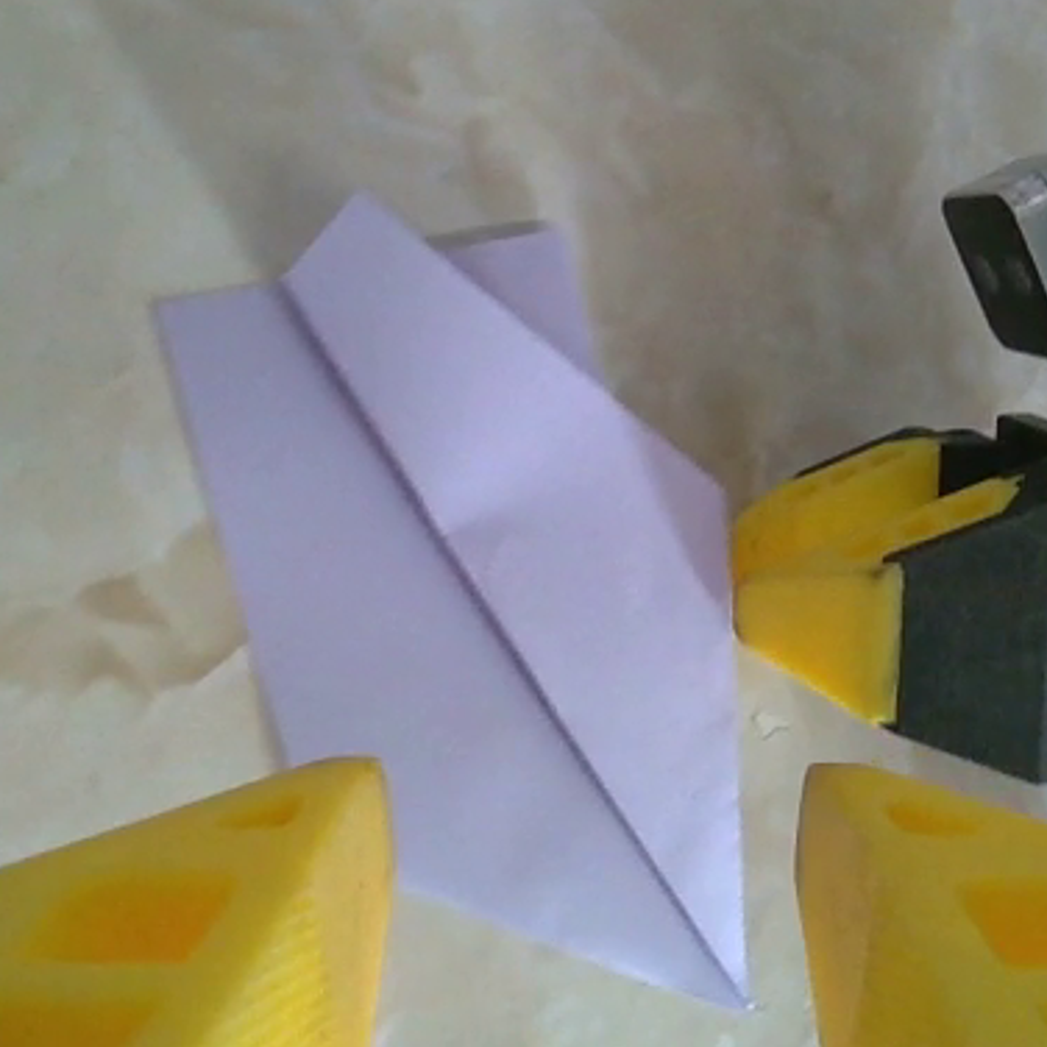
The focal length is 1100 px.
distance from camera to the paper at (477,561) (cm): 21.7
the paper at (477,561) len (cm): 16.7
